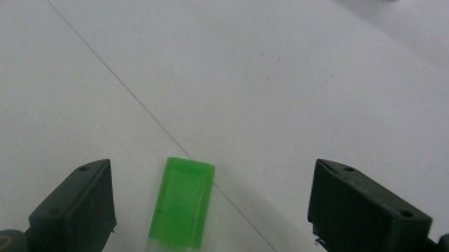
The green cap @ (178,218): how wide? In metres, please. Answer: It's about 0.022 metres across.
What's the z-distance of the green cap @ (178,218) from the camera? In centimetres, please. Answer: 13.0 centimetres, roughly.
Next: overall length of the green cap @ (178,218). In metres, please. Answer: About 0.040 metres.
